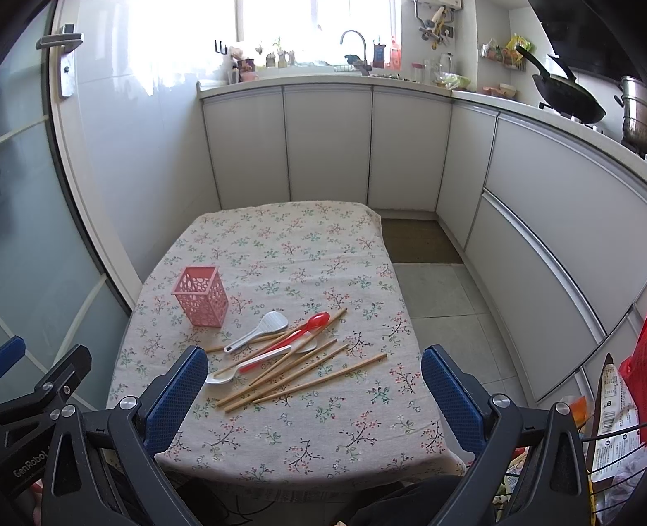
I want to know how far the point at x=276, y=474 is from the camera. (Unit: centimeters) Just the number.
26.1

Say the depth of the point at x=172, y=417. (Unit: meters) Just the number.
0.071

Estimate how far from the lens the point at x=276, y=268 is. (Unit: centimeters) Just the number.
60.7

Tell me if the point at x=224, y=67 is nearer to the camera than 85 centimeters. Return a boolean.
False

